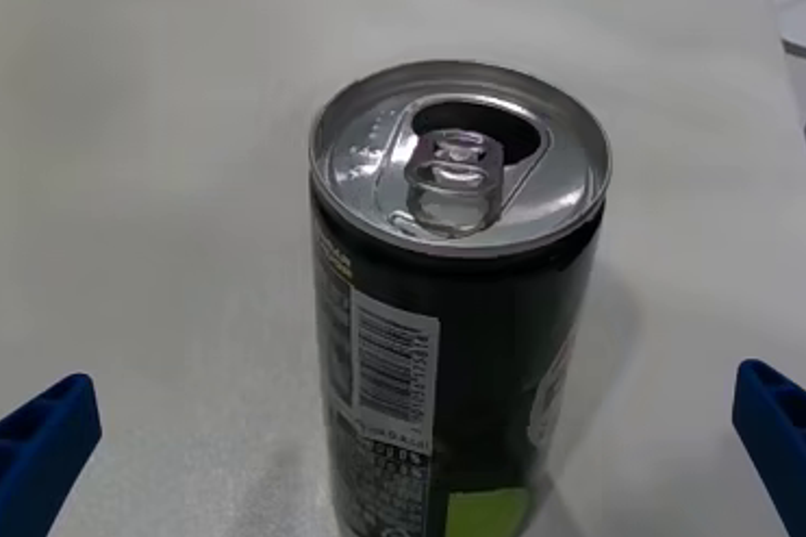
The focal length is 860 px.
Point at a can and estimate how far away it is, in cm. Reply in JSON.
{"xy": [455, 246], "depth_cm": 13.2}
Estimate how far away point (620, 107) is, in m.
0.343
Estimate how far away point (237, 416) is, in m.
0.224
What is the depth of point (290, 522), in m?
0.201
